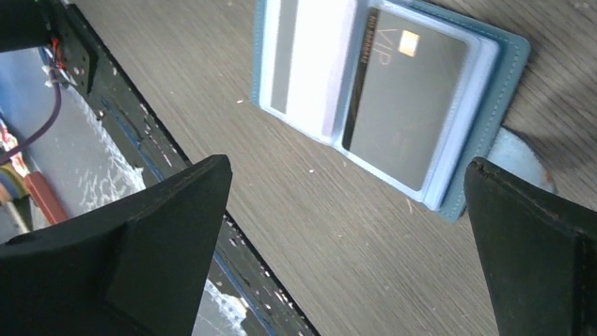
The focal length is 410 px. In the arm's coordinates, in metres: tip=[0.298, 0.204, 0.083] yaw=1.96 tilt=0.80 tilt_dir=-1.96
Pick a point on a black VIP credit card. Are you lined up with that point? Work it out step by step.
Black VIP credit card: at (414, 57)
Spot straight below the gripper: (424, 116)
Error right in the image ~ -0.006 m
Error up in the image ~ 0.028 m
Image right, in the arm's axes = (cos(yaw), sin(yaw)) = (cos(1.96), sin(1.96)) = (-0.379, 0.925)
Image up, in the arm's axes = (-sin(yaw), cos(yaw)) = (-0.925, -0.379)
Move = error right * image right + error up * image up = -0.006 * (-0.379, 0.925) + 0.028 * (-0.925, -0.379) = (-0.024, -0.016) m
New position = tip + move = (0.298, 0.204) + (-0.024, -0.016) = (0.274, 0.188) m
Length of the move = sqrt((-0.024)**2 + (-0.016)**2) = 0.029 m
Lined up (within 0.02 m)? 0.029 >= 0.02, so no
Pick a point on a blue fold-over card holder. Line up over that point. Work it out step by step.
Blue fold-over card holder: at (388, 74)
Spot straight below the gripper: (424, 116)
Error right in the image ~ -0.020 m
Error up in the image ~ 0.018 m
Image right, in the arm's axes = (cos(yaw), sin(yaw)) = (cos(1.96), sin(1.96)) = (-0.379, 0.925)
Image up, in the arm's axes = (-sin(yaw), cos(yaw)) = (-0.925, -0.379)
Move = error right * image right + error up * image up = -0.020 * (-0.379, 0.925) + 0.018 * (-0.925, -0.379) = (-0.009, -0.025) m
New position = tip + move = (0.298, 0.204) + (-0.009, -0.025) = (0.289, 0.179) m
Length of the move = sqrt((-0.009)**2 + (-0.025)**2) = 0.027 m
Lined up before the move (within 0.02 m)? 0.027 >= 0.02, so no
